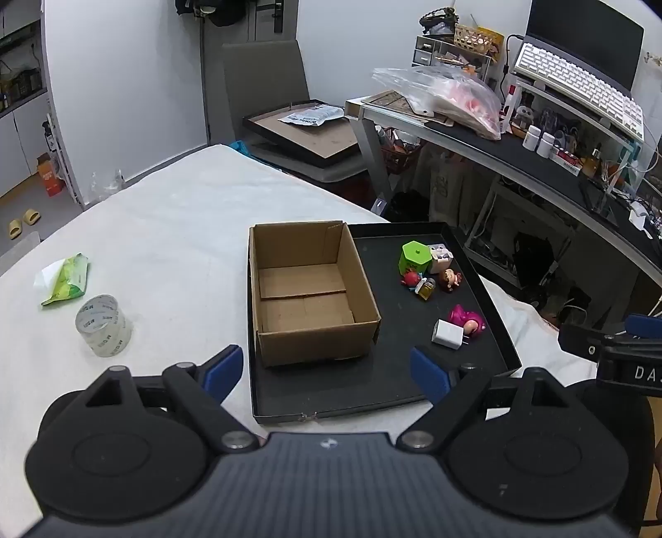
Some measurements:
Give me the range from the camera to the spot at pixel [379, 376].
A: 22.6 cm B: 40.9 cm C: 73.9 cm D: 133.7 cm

B

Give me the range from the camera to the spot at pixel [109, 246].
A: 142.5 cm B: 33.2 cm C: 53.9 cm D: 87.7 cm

C

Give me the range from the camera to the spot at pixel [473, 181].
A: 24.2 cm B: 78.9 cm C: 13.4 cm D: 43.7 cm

B

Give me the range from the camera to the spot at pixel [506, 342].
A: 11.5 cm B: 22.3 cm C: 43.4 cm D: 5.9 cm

C

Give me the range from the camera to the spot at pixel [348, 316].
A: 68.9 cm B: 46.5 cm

B

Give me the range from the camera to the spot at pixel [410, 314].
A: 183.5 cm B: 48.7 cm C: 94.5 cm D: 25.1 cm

B

